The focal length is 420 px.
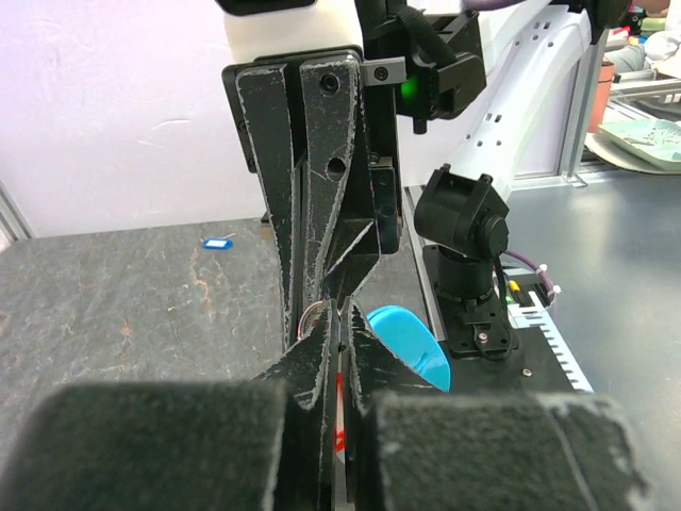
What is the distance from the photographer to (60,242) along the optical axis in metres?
0.726

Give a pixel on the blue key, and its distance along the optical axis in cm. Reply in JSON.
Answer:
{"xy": [218, 243], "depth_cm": 65.9}

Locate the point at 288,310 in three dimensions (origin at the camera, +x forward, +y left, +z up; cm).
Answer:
(16.6, 2.3, -2.1)

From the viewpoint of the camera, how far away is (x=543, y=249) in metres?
0.561

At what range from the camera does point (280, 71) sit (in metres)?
0.162

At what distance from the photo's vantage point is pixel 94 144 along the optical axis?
2.308 ft

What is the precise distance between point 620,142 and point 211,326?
2.486 ft

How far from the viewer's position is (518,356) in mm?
414

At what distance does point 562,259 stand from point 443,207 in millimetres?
232

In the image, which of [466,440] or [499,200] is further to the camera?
[499,200]

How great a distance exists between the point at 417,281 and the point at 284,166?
1.277ft

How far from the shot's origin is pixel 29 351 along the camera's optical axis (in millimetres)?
498

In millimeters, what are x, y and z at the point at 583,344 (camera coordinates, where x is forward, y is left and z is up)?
(421, -241, -89)

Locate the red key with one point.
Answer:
(339,439)

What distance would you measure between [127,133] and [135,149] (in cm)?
2.8

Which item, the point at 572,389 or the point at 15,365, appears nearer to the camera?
the point at 572,389

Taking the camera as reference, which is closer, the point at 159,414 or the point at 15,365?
the point at 159,414

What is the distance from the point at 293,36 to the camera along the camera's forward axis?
0.163 m

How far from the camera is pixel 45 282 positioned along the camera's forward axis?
2.036ft
